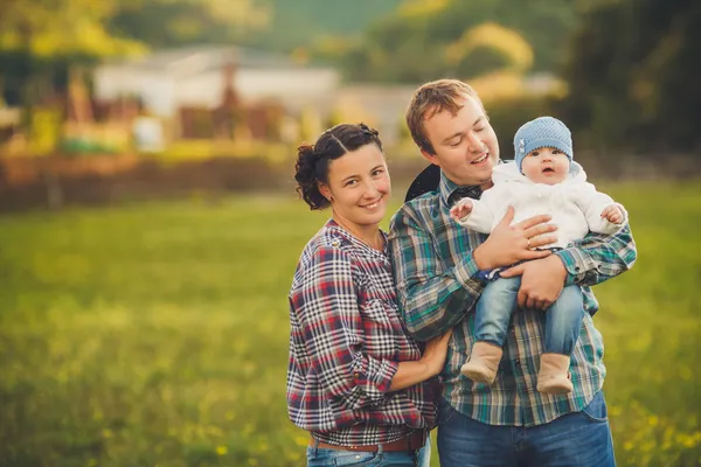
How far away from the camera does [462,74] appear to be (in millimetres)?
72375

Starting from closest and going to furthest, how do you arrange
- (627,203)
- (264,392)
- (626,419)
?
(626,419) → (264,392) → (627,203)

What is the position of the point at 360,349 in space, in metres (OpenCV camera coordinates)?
(0.03, 0.40, 3.52)

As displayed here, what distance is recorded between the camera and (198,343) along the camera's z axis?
12.3 metres

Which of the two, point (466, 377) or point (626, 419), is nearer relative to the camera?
point (466, 377)

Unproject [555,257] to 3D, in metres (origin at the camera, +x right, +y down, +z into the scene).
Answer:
(0.66, 0.08, 3.28)

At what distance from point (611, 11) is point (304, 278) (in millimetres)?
43495

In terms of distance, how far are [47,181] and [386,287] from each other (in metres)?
39.2

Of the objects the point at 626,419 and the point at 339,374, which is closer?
the point at 339,374

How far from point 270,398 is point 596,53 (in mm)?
39802

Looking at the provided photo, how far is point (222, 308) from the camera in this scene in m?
15.2

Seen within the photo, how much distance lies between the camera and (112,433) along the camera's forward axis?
782 cm

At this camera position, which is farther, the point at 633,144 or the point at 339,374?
the point at 633,144

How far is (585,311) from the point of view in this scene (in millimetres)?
3457

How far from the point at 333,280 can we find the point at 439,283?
1.19 ft

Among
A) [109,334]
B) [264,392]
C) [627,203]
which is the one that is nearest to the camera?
[264,392]

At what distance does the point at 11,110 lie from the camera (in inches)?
2562

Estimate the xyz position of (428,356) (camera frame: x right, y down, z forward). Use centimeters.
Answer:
(27, 43, 352)

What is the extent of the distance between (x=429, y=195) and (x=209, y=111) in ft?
220

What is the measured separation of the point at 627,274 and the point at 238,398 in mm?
9074

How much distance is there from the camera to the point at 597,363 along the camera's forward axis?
11.4ft

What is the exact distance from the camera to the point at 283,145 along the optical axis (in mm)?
64625

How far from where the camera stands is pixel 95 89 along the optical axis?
79250mm
